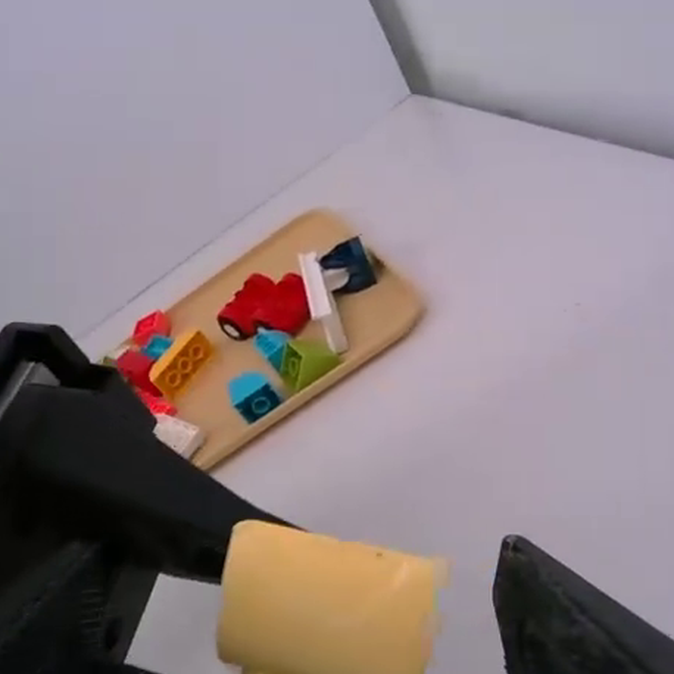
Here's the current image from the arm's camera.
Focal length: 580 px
Prompt: Which way, left or right, should the view swing so the shot moves off the paler yellow studded block @ (192, 349) and onto the skewed block @ (331, 614)?
Options: left | right
Response: right

Prompt: In a nearest-first ordering of the skewed block @ (331, 614) and the car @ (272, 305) by distance from the camera, would placing the car first be wrong or correct?
Options: correct | wrong
Response: wrong

Prompt: Should the photographer's focus distance for the skewed block @ (331, 614) be set farther or nearer compared with that for the paler yellow studded block @ (192, 349)?
Options: nearer | farther
Response: nearer

Prompt: From the viewpoint of someone looking back toward the camera, is the paler yellow studded block @ (192, 349) left of the skewed block @ (331, 614)?
Options: yes | no
Response: no

